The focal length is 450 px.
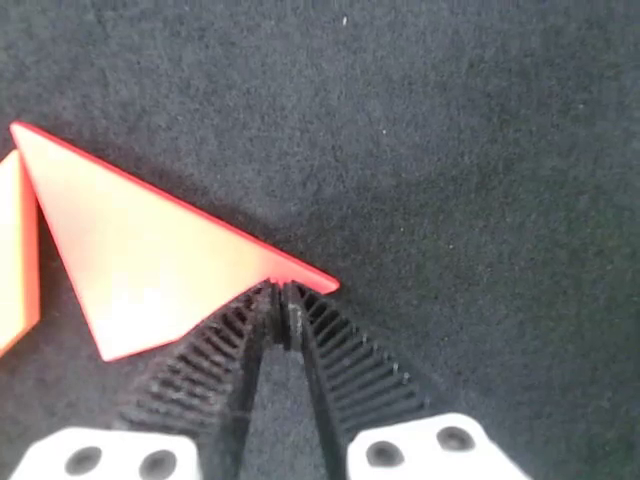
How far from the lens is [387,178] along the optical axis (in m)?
0.128

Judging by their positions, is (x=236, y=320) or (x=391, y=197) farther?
(x=391, y=197)

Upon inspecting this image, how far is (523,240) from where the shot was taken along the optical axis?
13.1 cm

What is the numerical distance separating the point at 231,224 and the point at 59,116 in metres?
0.055

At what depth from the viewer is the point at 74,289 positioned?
0.434ft

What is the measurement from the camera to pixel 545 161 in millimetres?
128

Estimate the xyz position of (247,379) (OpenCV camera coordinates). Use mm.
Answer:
(-14, 31, 96)

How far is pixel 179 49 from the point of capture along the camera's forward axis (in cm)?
12.4

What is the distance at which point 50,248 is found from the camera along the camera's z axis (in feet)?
0.429

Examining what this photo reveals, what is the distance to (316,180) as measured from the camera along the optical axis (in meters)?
0.128

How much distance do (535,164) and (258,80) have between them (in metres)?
0.081

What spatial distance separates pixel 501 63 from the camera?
0.408 feet

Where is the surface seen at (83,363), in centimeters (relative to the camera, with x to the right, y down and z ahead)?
(-6.9, 3.9, 13.6)

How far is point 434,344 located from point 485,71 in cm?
7.9

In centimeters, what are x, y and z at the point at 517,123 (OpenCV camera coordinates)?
(5.6, -3.0, 12.6)

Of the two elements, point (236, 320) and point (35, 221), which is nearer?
point (236, 320)

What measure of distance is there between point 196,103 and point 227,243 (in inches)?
1.56

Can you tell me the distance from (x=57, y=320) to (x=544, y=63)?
156 millimetres

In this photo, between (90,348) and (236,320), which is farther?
(90,348)

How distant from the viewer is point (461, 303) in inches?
5.25

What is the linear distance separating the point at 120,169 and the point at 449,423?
0.105m
